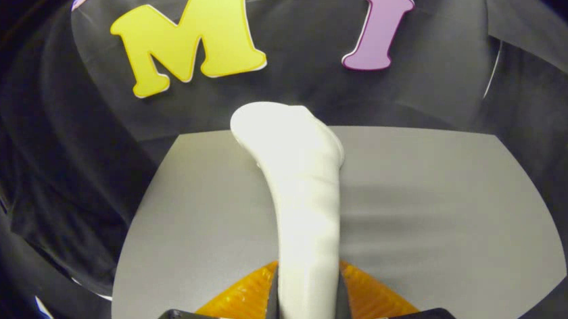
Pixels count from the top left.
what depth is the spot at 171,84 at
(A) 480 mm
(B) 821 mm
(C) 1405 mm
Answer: (A) 480 mm
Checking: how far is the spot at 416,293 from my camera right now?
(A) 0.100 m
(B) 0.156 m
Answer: (A) 0.100 m
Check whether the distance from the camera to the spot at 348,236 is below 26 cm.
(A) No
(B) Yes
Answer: (B) Yes
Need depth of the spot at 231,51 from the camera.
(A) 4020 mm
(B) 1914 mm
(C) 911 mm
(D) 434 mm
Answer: (D) 434 mm
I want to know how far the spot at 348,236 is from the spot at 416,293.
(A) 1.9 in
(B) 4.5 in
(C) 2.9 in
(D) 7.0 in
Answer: (C) 2.9 in
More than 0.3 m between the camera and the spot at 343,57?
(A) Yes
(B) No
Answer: (A) Yes
